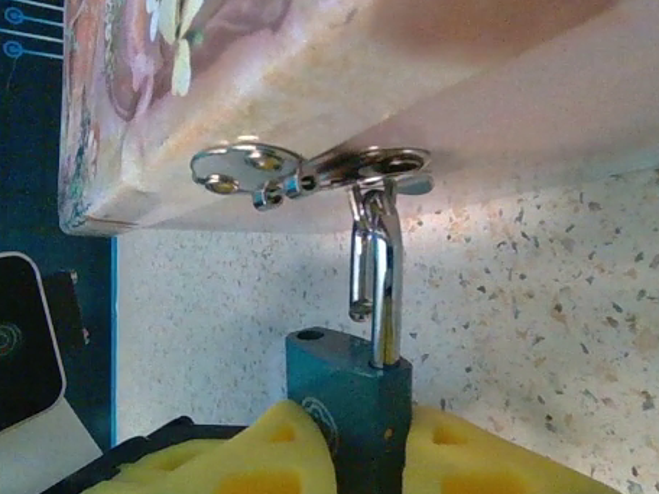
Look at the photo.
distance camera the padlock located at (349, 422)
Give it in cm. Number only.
8.5
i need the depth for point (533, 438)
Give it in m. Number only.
0.127
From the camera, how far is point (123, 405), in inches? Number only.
20.3
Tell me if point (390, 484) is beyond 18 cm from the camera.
no
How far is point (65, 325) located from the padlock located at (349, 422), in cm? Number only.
10.9
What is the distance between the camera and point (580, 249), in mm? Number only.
117
